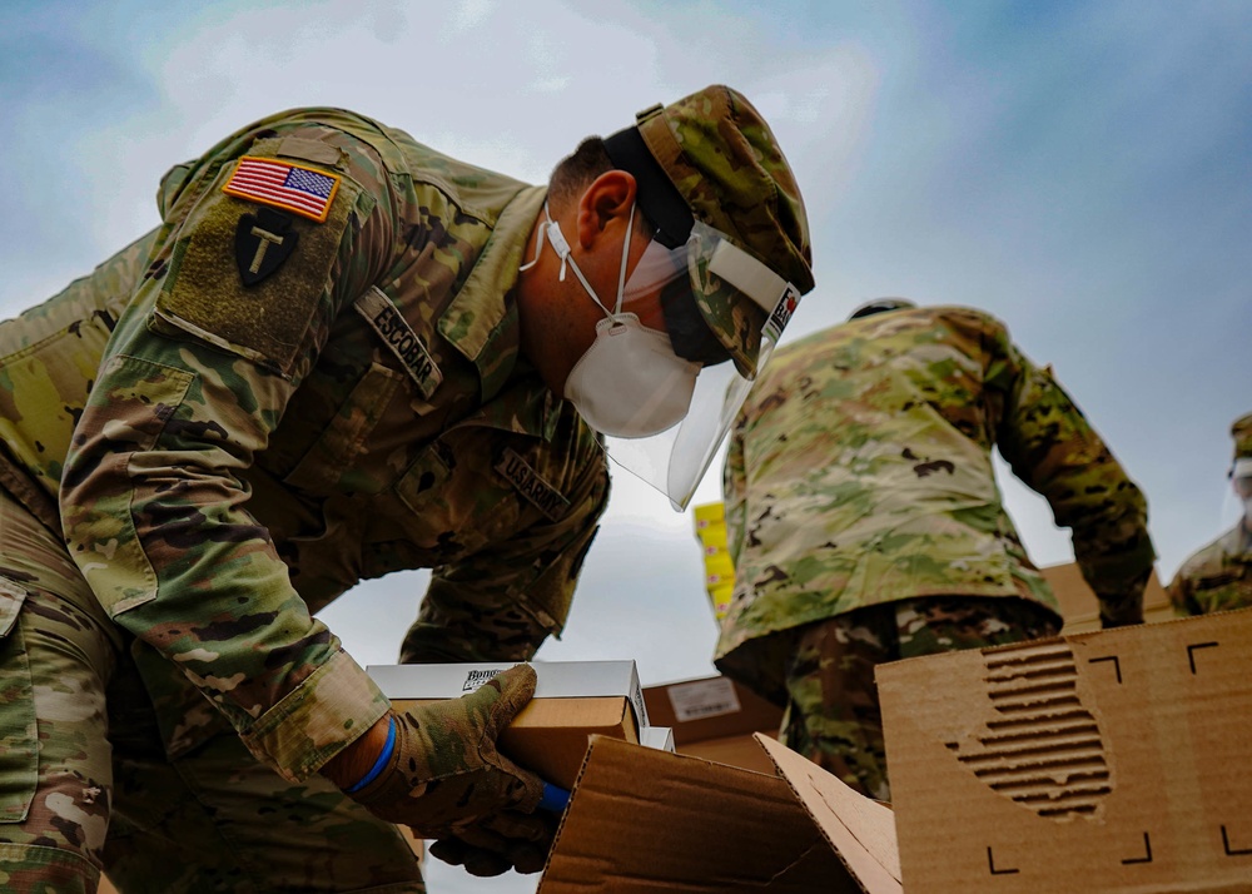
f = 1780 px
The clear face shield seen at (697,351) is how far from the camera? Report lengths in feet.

5.5 feet

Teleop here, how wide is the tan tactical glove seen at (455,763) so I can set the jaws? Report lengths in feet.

0.4 feet

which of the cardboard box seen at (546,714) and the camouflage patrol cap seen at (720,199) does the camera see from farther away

the camouflage patrol cap

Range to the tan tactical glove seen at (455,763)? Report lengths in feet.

4.4 feet

